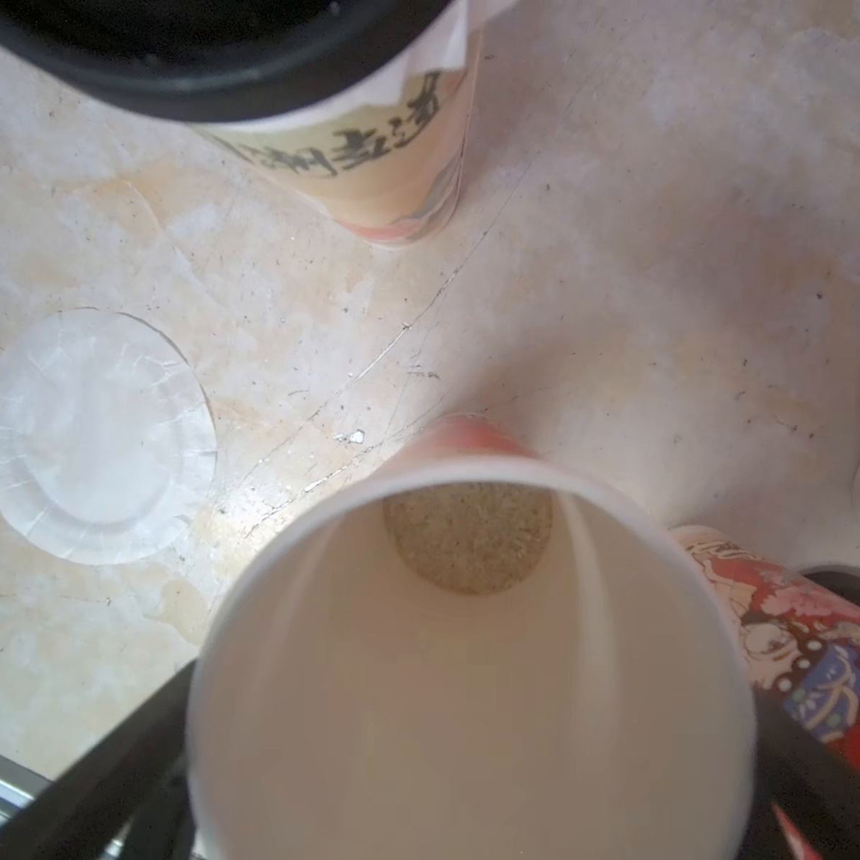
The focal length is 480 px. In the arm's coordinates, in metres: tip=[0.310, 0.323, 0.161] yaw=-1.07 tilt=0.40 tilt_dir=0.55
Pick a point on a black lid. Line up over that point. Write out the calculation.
Black lid: pixel (196, 61)
Going straight down, the gripper lands at: (456, 510)
Gap right in the image ~ -0.032 m
Gap up in the image ~ 0.094 m
Image right, in the arm's axes = (cos(yaw), sin(yaw)) = (cos(-1.07), sin(-1.07)) = (0.480, -0.877)
Image up, in the arm's axes = (-sin(yaw), cos(yaw)) = (0.877, 0.480)
Move = gap right * image right + gap up * image up = -0.032 * (0.480, -0.877) + 0.094 * (0.877, 0.480) = (0.067, 0.073) m
Target = tip + move = (0.310, 0.323) + (0.067, 0.073) = (0.377, 0.396) m
Length of the move = sqrt(0.067**2 + 0.073**2) = 0.099 m
Lined up before the move (within 0.02 m)? 0.099 >= 0.02, so no
